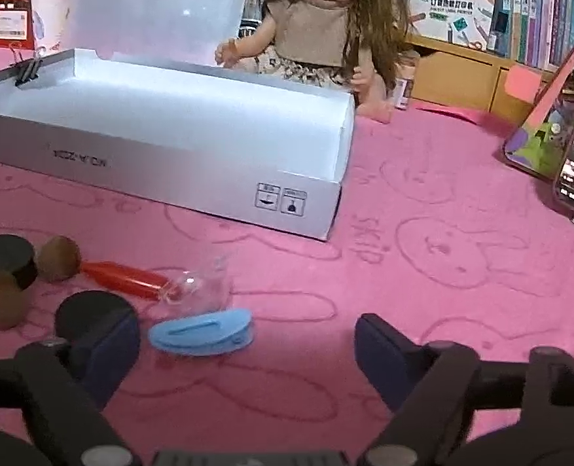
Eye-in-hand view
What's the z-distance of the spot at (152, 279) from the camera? ~8.0 inches
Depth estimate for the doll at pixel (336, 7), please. ~20.0 inches
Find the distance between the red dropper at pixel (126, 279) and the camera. ~7.9 inches
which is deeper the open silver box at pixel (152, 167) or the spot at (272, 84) the spot at (272, 84)
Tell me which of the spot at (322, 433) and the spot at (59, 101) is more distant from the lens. the spot at (59, 101)
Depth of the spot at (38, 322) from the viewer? ~6.9 inches
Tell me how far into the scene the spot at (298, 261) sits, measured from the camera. ~9.9 inches
